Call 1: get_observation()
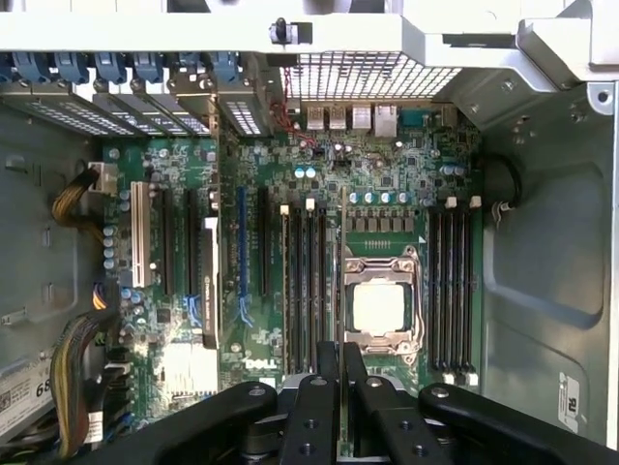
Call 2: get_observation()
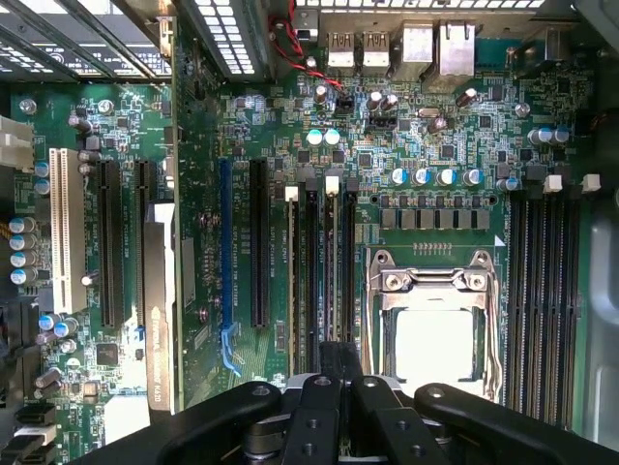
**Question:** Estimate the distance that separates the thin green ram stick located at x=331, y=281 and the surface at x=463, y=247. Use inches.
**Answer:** 3.0 in.

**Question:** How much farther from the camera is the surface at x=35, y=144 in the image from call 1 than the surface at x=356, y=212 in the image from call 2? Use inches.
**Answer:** 1.5 in.

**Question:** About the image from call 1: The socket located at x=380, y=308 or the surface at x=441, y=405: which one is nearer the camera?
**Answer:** The surface at x=441, y=405.

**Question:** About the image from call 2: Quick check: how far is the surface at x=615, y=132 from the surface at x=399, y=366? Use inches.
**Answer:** 6.6 in.

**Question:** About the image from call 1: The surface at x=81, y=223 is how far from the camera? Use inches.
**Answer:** 11.4 in.

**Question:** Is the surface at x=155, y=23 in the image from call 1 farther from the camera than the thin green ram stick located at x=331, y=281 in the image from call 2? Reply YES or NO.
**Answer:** NO.

